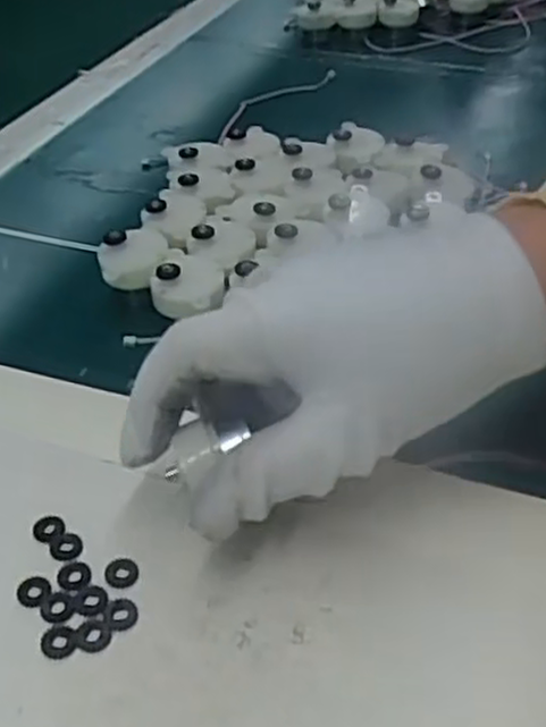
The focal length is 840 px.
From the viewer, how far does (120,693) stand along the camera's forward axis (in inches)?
9.56

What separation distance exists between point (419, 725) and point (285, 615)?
0.159 ft

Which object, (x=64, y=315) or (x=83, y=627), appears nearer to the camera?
(x=83, y=627)

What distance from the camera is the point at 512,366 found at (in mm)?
276

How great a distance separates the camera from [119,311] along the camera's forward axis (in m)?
0.376

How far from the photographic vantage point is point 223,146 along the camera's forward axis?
0.457 meters

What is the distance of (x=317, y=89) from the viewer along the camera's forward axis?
582mm

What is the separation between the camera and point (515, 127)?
53.4cm

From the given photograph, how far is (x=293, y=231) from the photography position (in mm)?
377

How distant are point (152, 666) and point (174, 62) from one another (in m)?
0.512

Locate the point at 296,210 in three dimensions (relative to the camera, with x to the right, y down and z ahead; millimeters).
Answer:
(11, -74, 406)

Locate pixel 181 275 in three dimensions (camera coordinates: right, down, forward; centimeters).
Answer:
(-4.0, -3.8, 36.0)

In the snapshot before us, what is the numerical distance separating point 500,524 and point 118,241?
20.1cm

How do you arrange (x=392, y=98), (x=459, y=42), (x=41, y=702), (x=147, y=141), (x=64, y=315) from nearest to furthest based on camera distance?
(x=41, y=702), (x=64, y=315), (x=147, y=141), (x=392, y=98), (x=459, y=42)

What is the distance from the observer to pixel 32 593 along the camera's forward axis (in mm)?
266

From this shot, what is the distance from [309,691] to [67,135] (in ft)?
1.307

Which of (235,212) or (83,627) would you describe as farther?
(235,212)

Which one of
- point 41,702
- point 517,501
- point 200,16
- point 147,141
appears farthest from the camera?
point 200,16

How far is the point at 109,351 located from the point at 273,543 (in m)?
0.119

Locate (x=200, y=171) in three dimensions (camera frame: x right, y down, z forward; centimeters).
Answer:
(-3.8, -10.0, 43.2)

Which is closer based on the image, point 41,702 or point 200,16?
point 41,702

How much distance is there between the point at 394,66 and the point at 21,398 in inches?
16.37

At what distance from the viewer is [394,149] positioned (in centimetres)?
45.1
